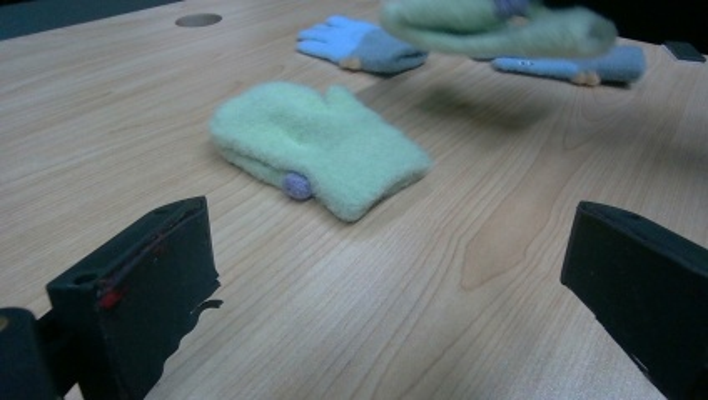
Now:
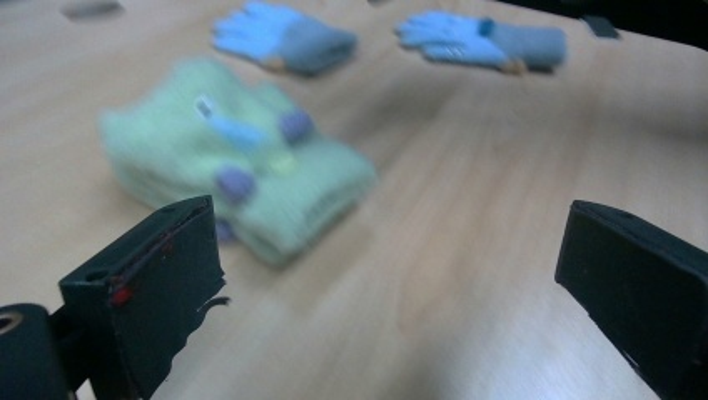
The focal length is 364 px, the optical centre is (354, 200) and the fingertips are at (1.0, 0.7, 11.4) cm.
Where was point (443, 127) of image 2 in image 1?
[510, 125]
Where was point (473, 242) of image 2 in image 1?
[539, 222]
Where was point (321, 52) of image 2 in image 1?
[396, 59]
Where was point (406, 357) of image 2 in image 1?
[469, 314]
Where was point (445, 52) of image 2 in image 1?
[516, 64]
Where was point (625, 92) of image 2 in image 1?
out of view
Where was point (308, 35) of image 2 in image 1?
[384, 45]
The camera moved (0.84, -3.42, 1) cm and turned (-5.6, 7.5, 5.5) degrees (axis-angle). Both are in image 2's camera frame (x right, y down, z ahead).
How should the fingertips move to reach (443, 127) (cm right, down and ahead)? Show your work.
Match in image 1: (510, 125)
Lens distortion: small
Without the rotation = (510, 125) rotated by (5.6, -7.5, -5.5) degrees = (450, 79)
Disparity in y = 79 - 127 = -48 px
Pixels from centre = 79 - 200 = -121 px
Depth = (focal length × move down - pixels from centre × move ahead) / disparity = (364 × (-3.42) - (-121) × 1) / (-48) = (-1244.88 - (-121)) / (-48) = -1123.88 / (-48) = 23.4 cm
Right of the camera = (x - centre x) × depth / focal length = (443 - 354) × 23.4 / 364 = 5.7 cm
Down from the camera = (y - centre y) × depth / focal length = (127 - 200) × 23.4 / 364 = -4.7 cm
From the fingertips = (right, down, depth) - fingertips = (5.7, -4.7, 23.4) - (1.0, 0.7, 11.4) = (4.7, -5.4, 12.0) cm
Between the fingers? no
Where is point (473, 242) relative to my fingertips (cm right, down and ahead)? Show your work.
Match in image 1: (539, 222)
Lens distortion: small
Without the rotation = (539, 222) rotated by (5.6, -7.5, -5.5) degrees = (482, 171)
Disparity in y = 171 - 242 = -71 px
Pixels from centre = 171 - 200 = -29 px
Depth = (focal length × move down - pixels from centre × move ahead) / disparity = (364 × (-3.42) - (-29) × 1) / (-71) = (-1244.88 - (-29)) / (-71) = -1215.88 / (-71) = 17.1 cm
Right of the camera = (x - centre x) × depth / focal length = (473 - 354) × 17.1 / 364 = 5.6 cm
Down from the camera = (y - centre y) × depth / focal length = (242 - 200) × 17.1 / 364 = 2.0 cm
From the fingertips = (right, down, depth) - fingertips = (5.6, 2.0, 17.1) - (1.0, 0.7, 11.4) = (4.6, 1.3, 5.7) cm
Between the fingers? no
